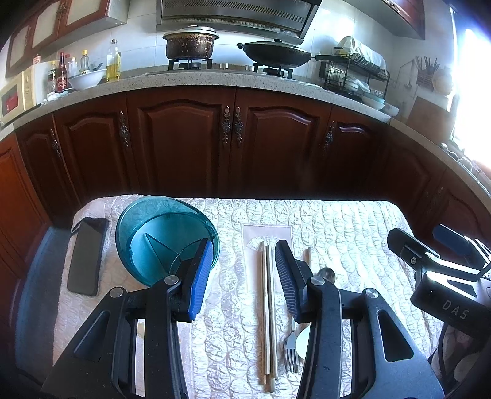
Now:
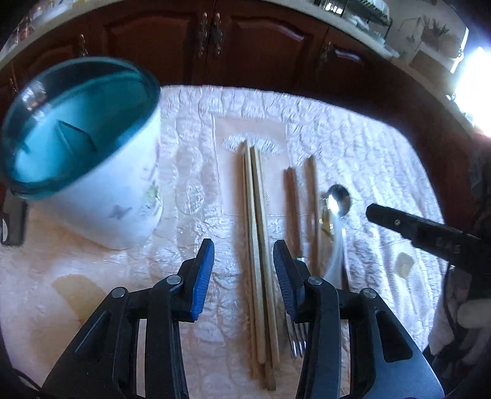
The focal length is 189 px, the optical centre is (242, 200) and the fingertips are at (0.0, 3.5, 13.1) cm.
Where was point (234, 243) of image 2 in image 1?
[254, 309]
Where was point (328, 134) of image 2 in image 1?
[323, 228]
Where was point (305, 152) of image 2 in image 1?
[304, 245]
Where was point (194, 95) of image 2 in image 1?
[228, 208]
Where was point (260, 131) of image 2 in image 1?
[273, 234]
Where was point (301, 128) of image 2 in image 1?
[302, 228]
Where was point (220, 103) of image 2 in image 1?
[246, 215]
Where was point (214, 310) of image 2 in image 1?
[242, 343]
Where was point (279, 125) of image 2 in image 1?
[286, 228]
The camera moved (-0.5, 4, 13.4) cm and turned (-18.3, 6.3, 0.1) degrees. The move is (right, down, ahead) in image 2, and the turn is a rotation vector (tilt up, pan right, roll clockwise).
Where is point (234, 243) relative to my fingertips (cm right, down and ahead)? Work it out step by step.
Match in image 1: (254, 309)
Lens distortion: too large to triangulate
Depth ~ 17.5 cm
Right of the camera = (x - centre x) * depth / focal length = (234 - 242) * 17.5 / 189 = -0.7 cm
Down from the camera = (y - centre y) * depth / focal length = (243 - 200) * 17.5 / 189 = 4.0 cm
Offset = (right, down, depth) - fingertips = (-0.7, 4.0, 17.5) - (0.0, 3.5, 13.1) = (-0.7, 0.5, 4.4) cm
Would the fingertips close on that exact spot? no
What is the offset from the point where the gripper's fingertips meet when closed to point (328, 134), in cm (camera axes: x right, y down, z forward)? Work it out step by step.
Match in image 1: (323, 228)
Lens distortion: too large to triangulate
Depth ~ 26.7 cm
Right of the camera ~ 13.7 cm
Down from the camera ~ -10.6 cm
Offset = (right, down, depth) - fingertips = (13.7, -10.6, 26.7) - (0.0, 3.5, 13.1) = (13.7, -14.1, 13.6) cm
Would the fingertips close on that exact spot? no
